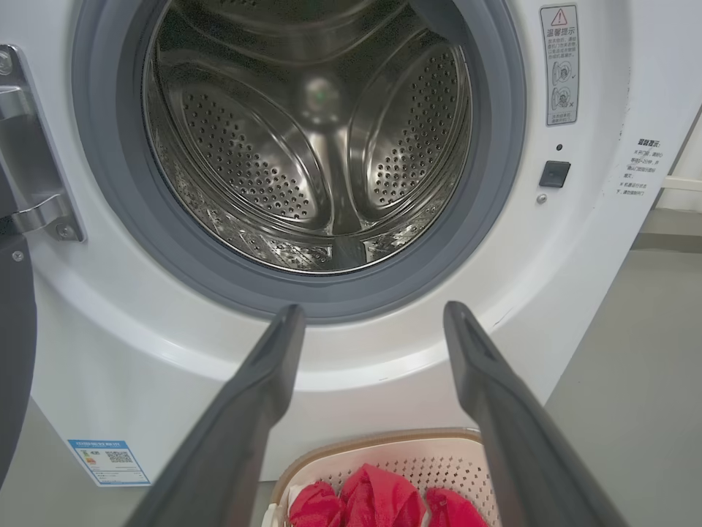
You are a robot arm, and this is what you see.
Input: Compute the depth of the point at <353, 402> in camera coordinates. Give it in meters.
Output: 0.409 meters
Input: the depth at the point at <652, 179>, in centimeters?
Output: 27.5 centimeters
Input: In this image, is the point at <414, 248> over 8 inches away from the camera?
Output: yes
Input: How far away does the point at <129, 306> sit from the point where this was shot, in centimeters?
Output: 33.4 centimeters
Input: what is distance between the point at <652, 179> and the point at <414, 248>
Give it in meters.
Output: 0.210 meters
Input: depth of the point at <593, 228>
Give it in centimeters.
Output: 29.8 centimeters
